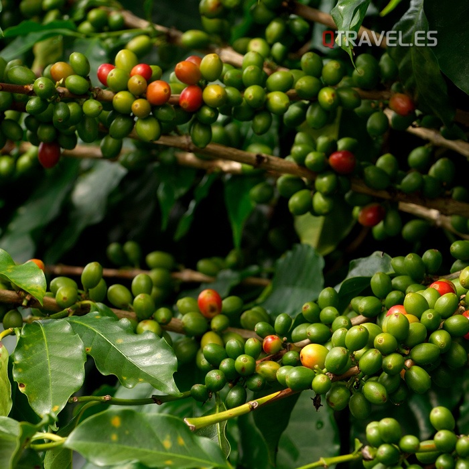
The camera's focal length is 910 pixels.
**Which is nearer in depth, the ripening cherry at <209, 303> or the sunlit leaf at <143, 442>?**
the sunlit leaf

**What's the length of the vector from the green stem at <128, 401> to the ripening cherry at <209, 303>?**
roughly 10.1 centimetres

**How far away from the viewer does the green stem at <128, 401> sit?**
roughly 46.8 centimetres

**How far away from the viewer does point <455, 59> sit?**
roughly 49.8 centimetres

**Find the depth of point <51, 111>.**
roughly 51.7 centimetres

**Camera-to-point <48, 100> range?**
roughly 51.2 centimetres

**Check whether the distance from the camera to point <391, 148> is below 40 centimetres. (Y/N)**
N

